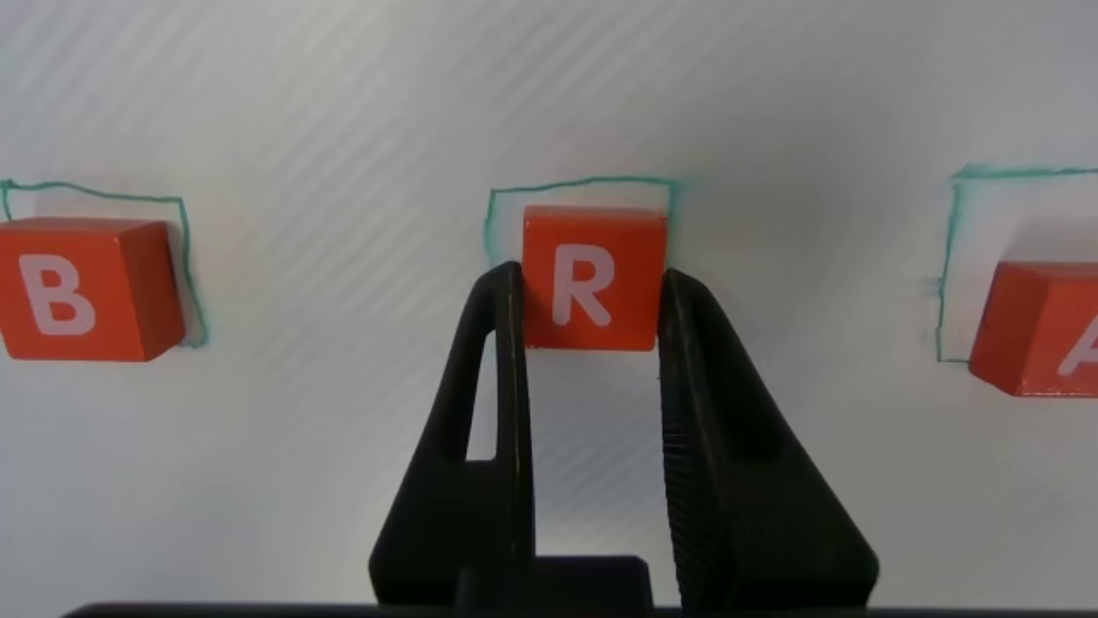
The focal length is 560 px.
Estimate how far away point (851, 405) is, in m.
0.143
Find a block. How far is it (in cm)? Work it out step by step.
Location: (1047, 327)
Opposite edges: (1033, 261), (1033, 395)
Apparent size = 395 - 261 = 134 px
True size ≈ 3.1 cm
Distance from the camera = focal length · true size / apparent size = 560 · 3.1 / 134 = 13.0 cm
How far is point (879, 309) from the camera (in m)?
0.135
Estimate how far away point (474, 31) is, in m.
0.114
